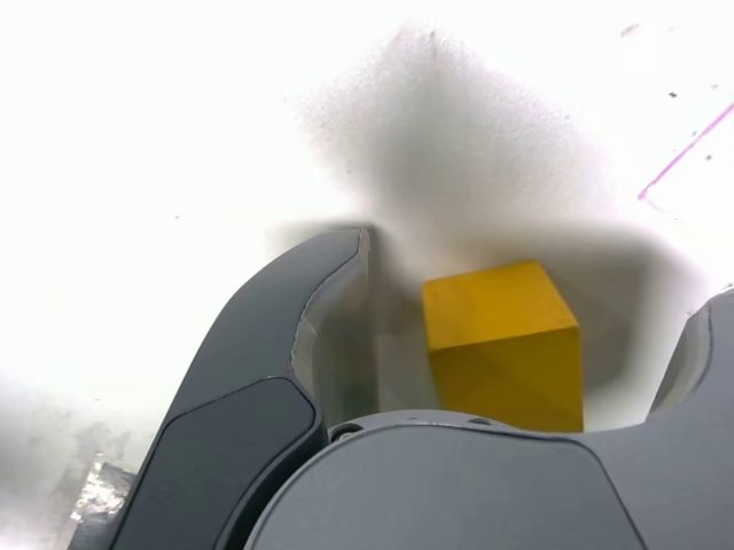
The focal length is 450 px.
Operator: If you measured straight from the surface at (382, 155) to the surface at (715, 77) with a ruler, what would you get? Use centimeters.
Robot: 9.2 centimeters
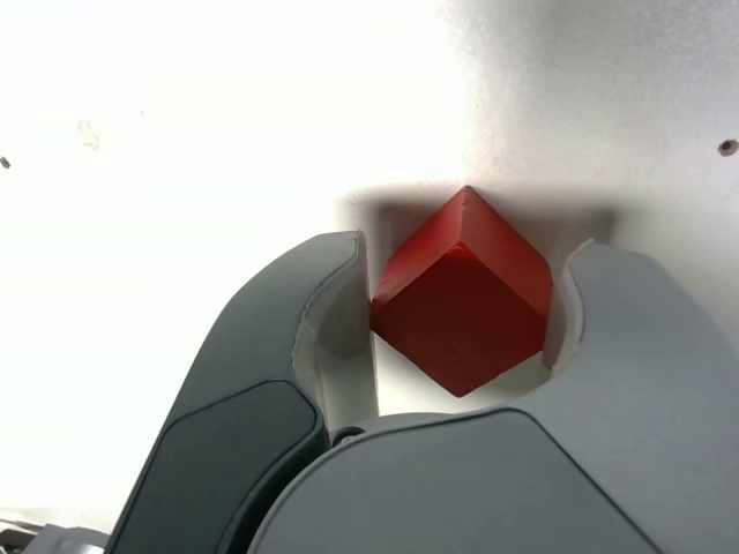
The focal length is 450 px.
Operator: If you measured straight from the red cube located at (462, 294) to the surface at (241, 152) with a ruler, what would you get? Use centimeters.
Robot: 9.4 centimeters
